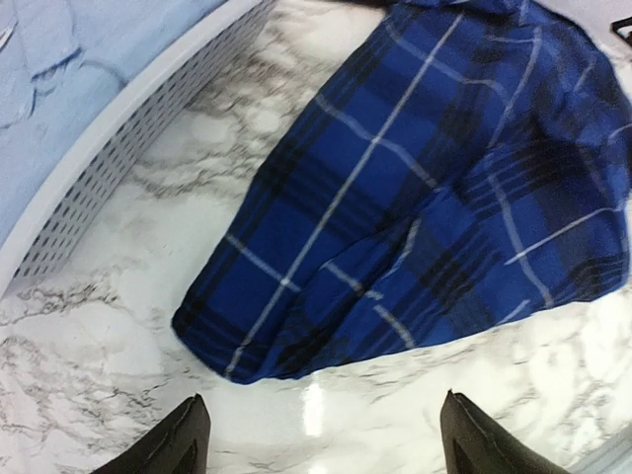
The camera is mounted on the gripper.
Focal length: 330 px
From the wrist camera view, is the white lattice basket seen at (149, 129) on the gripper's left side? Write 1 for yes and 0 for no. 1
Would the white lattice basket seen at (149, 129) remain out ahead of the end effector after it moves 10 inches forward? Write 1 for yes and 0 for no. 0
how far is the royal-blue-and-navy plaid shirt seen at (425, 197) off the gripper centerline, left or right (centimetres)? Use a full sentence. With respect to the gripper tips, the lateral displacement of the royal-blue-and-navy plaid shirt seen at (425, 197) is 7.7 centimetres right.
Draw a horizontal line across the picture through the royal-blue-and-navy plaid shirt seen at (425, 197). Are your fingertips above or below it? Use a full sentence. In the picture, the fingertips are below the royal-blue-and-navy plaid shirt seen at (425, 197).
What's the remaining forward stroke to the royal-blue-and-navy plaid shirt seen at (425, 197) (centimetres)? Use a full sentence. The fingertips would draw level with the royal-blue-and-navy plaid shirt seen at (425, 197) after a forward move of 17.4 centimetres.
